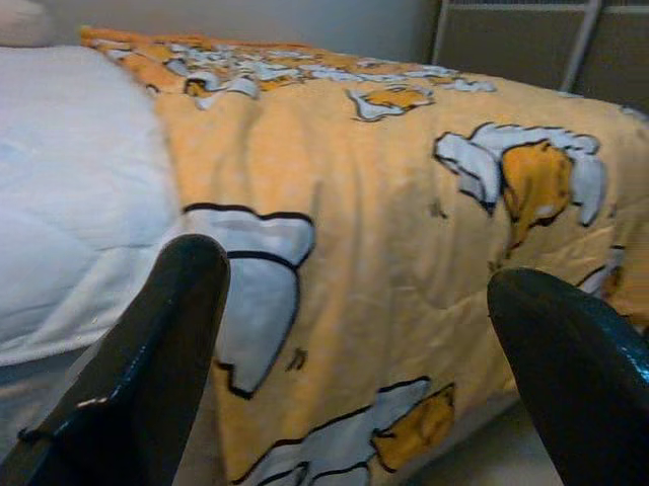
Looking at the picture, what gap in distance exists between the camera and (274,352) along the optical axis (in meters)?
0.33

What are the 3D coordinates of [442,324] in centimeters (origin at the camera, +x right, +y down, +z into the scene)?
(12.6, 8.7, 45.2)

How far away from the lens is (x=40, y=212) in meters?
0.29

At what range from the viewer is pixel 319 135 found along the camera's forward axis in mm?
417

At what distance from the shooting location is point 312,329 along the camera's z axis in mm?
351

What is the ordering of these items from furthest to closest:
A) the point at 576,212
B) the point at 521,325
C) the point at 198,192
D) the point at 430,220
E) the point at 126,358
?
the point at 576,212 > the point at 430,220 > the point at 198,192 > the point at 521,325 > the point at 126,358

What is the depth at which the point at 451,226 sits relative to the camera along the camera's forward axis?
43.4 centimetres

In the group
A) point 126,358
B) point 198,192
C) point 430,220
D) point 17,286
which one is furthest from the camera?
point 430,220

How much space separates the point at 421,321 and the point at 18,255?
0.35 meters

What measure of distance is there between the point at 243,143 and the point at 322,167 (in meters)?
0.08

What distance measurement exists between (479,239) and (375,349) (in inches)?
6.82

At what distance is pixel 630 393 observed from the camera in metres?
0.06

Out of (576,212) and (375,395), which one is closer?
(375,395)

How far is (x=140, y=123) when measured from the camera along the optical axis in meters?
0.44

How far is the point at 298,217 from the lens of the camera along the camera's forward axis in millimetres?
337

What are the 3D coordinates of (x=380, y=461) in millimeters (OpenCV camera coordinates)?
(60, 242, 463)

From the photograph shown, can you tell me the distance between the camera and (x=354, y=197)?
373 mm

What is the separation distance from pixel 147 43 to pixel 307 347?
3.481ft

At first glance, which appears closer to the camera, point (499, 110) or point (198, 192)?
point (198, 192)

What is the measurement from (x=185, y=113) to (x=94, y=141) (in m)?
0.09

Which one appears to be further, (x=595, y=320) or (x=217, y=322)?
(x=217, y=322)

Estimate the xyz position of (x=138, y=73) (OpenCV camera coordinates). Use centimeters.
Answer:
(-30.1, -27.5, 65.9)

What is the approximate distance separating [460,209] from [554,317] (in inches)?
15.06
